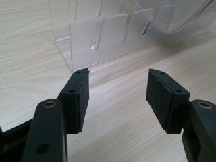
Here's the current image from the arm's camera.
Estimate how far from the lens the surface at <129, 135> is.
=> Approximately 15 cm
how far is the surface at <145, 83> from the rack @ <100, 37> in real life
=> Approximately 8 cm
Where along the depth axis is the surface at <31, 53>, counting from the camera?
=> Approximately 19 cm
